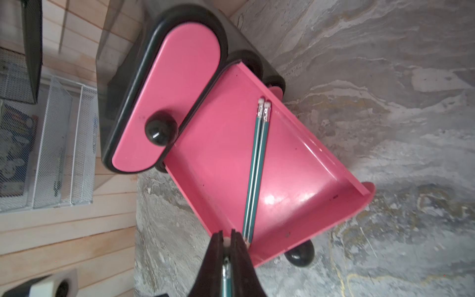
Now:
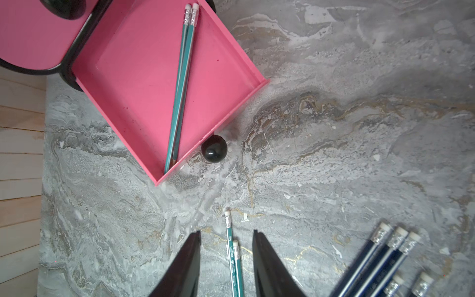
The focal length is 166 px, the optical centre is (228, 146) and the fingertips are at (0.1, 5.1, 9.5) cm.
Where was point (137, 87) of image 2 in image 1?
[213, 170]
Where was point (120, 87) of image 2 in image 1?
[198, 166]
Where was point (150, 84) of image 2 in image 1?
[225, 168]
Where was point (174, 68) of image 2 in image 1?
[247, 156]
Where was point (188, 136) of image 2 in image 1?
[261, 219]
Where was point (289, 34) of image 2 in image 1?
[389, 105]
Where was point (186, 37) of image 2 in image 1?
[260, 130]
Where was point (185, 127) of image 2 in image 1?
[259, 212]
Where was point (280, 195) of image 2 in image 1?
out of view
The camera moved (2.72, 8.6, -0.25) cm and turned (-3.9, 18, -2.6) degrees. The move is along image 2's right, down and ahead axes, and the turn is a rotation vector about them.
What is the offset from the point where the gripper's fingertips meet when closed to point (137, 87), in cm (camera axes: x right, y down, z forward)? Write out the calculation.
Same point in image 1: (213, 170)
Lens distortion: small, but non-square pixels can throw off triangulation
Estimated depth ≈ 21.7 cm
Right of the camera ≈ -11.8 cm
Down from the camera ≈ -7.2 cm
From the fingertips = (right, down, depth) - fingertips = (-11.8, -7.2, 21.7) - (0.1, 5.1, 9.5) = (-11.9, -12.3, 12.2) cm
Between the fingers? no
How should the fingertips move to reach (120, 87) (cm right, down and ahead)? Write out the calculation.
Same point in image 1: (198, 166)
Lens distortion: small, but non-square pixels can throw off triangulation
Estimated depth ≈ 22.1 cm
Right of the camera ≈ -14.3 cm
Down from the camera ≈ -7.3 cm
From the fingertips = (right, down, depth) - fingertips = (-14.3, -7.3, 22.1) - (0.1, 5.1, 9.5) = (-14.4, -12.4, 12.6) cm
Between the fingers? no
